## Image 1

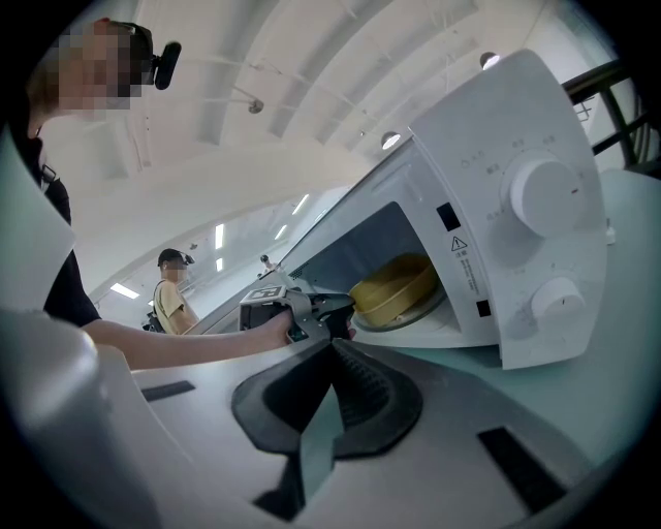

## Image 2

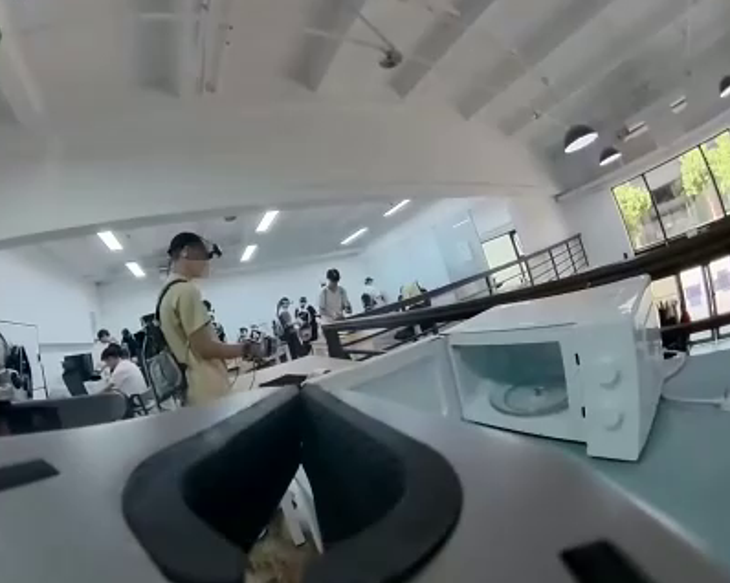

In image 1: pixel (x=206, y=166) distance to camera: 5.8 ft
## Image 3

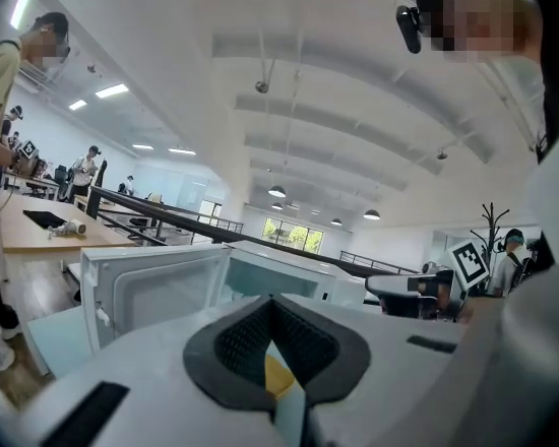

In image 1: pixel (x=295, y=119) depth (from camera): 8.5 ft
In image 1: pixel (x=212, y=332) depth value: 0.8 ft
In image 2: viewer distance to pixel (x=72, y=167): 4.4 ft
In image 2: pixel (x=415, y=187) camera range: 10.6 ft
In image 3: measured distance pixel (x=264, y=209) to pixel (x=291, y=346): 20.2 ft
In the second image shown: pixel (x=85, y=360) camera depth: 8.9 ft
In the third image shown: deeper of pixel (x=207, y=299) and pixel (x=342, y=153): pixel (x=342, y=153)
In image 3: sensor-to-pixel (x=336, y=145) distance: 12.5 ft
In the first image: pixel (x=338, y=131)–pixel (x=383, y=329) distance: 16.3 ft
